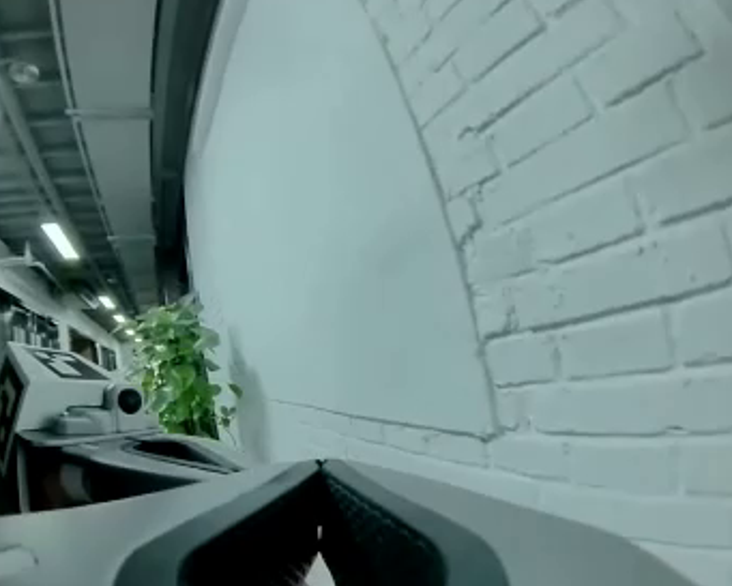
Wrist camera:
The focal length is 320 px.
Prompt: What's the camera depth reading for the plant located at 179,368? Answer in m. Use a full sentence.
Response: The image puts the plant located at 179,368 at a depth of 1.25m.

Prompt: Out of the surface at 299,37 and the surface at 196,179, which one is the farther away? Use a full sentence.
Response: For the surface at 299,37 versus the surface at 196,179, the deeper object is the surface at 196,179.

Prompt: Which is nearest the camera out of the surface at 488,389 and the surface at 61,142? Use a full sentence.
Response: Looking at the surface at 488,389 and the surface at 61,142, the camera sits closer to the surface at 488,389.

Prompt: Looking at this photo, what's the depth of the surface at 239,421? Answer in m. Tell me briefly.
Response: The depth of the surface at 239,421 is 1.78m.

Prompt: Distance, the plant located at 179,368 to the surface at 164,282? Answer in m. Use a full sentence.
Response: The direct distance between the plant located at 179,368 and the surface at 164,282 works out to 3.80m.

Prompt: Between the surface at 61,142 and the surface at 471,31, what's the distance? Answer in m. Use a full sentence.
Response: distance from the surface at 61,142 to the surface at 471,31 is roughly 3.31m

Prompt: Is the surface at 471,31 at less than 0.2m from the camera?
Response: no

